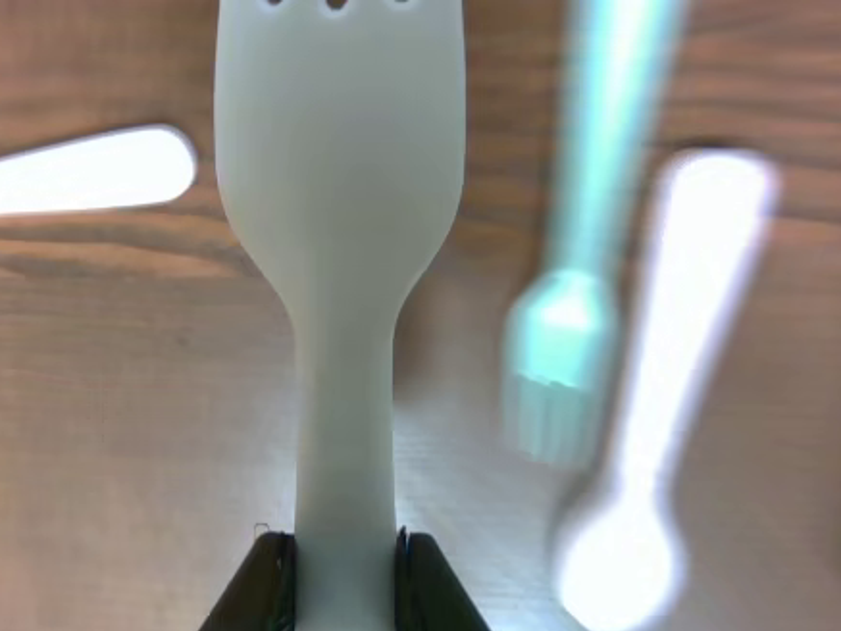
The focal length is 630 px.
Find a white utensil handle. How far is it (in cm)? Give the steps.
Position in the image: (720, 183)
Edge pixels: (639, 491), (727, 151)
Size in the image = √((727 - 639)² + (491 - 151)²) = 351 px
Physical size ≈ 10.9 cm
Depth = focal length · physical size / size in the image = 630 · 10.9 / 351 = 19.6 cm
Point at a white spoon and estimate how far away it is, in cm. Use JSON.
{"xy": [622, 564], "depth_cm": 20.8}
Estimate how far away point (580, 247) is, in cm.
19.1
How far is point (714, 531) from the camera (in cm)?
20.9
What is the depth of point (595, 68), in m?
0.181
